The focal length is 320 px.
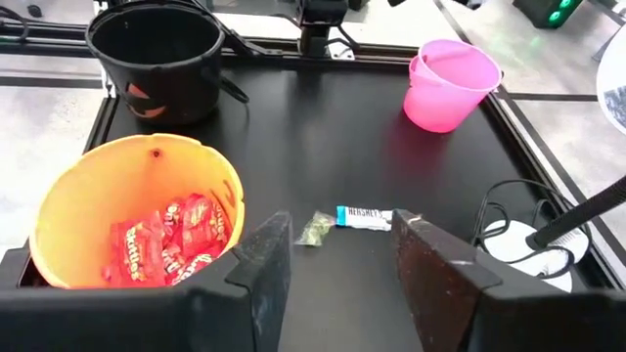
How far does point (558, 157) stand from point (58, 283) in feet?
7.663

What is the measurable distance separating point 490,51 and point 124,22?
9.131 ft

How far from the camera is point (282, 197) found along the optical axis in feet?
1.529

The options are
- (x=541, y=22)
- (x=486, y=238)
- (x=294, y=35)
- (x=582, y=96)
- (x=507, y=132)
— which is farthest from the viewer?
(x=541, y=22)

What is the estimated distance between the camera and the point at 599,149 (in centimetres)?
198.0

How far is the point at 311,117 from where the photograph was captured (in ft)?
1.882

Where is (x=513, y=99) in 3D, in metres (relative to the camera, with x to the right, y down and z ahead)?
(1.388, -0.512, 2.168)

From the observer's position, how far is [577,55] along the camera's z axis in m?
2.697

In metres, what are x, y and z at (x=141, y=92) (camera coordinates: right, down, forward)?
(-0.230, -0.110, 0.427)

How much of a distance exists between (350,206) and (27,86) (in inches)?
72.19

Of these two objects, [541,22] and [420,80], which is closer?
[420,80]

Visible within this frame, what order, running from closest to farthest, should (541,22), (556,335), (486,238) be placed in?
(556,335) → (486,238) → (541,22)

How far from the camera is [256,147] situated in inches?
20.24

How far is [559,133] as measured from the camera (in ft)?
6.613

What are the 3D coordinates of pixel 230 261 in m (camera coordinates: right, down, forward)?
(-0.018, 0.019, 0.069)

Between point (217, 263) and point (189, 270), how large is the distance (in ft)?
0.987

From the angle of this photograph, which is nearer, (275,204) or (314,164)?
(275,204)

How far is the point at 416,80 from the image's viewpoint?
0.551 metres

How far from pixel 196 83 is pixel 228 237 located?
0.749 feet

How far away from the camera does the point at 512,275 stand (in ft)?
0.207

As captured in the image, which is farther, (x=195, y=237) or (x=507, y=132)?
(x=507, y=132)

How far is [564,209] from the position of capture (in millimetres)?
509

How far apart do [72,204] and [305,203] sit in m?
0.274
